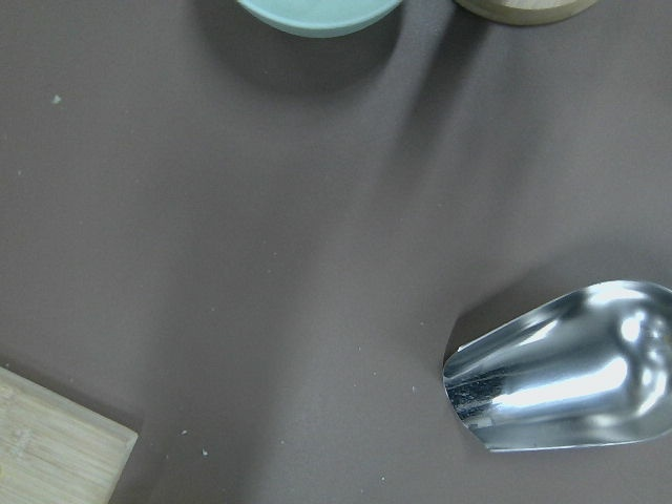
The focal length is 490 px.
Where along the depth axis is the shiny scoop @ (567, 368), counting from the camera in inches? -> 11.8 in
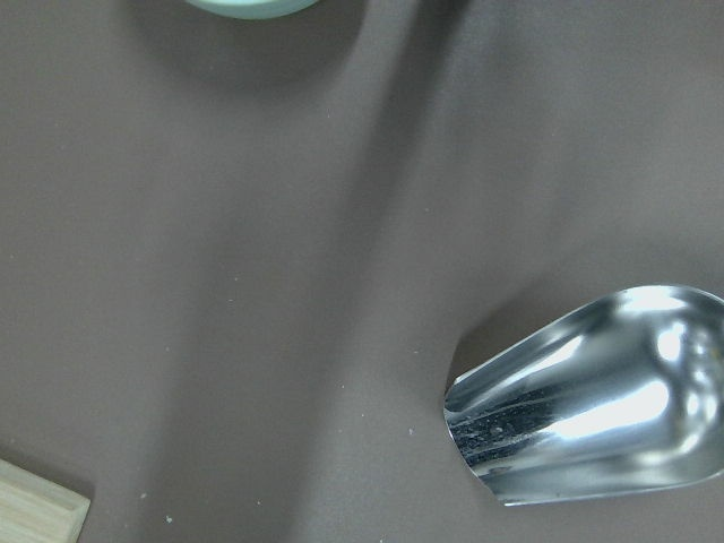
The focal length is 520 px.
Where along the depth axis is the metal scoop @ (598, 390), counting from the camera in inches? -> 10.3 in
